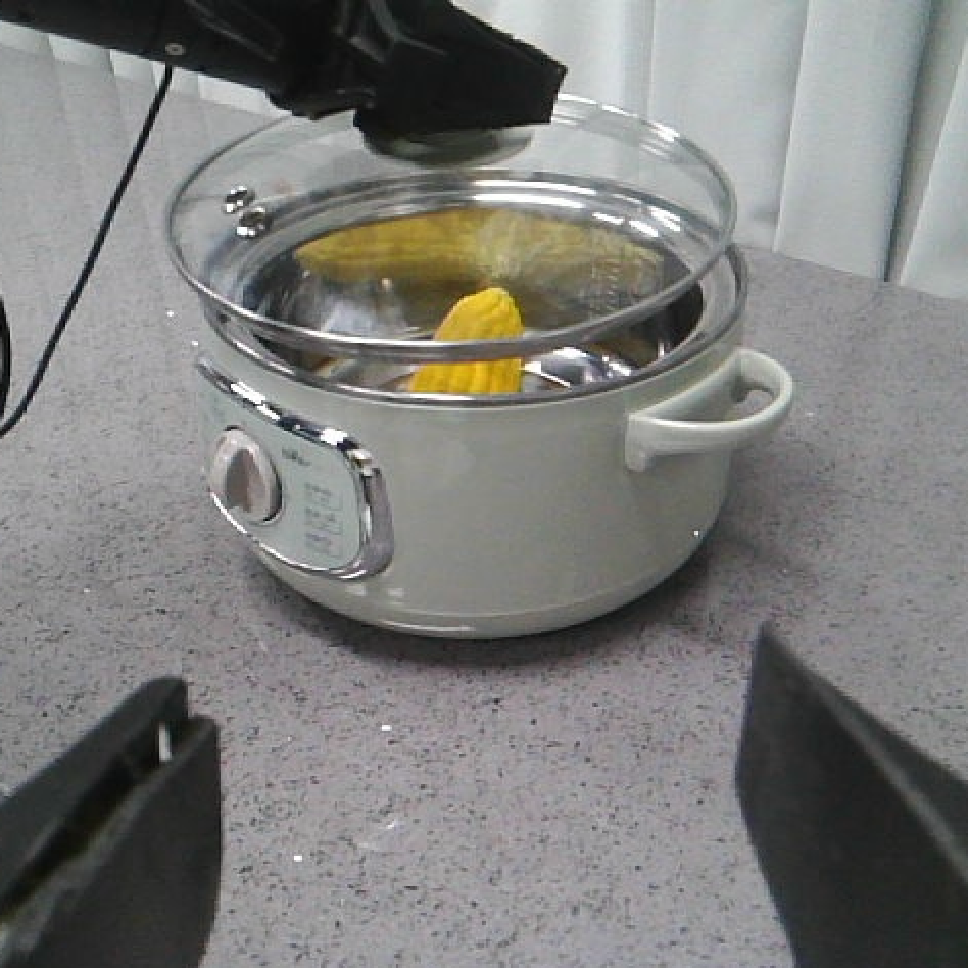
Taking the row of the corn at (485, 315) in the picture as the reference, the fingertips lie below it.
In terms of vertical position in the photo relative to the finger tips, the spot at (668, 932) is further down.
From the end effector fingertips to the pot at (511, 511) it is 25.8cm.
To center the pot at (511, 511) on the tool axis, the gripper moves 1.7cm to the right and 7.6cm down.
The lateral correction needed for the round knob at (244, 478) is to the left.
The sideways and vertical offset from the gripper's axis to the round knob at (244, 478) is 8.9cm to the left and 7.5cm down.
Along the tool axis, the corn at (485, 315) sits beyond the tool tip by 35.1cm.
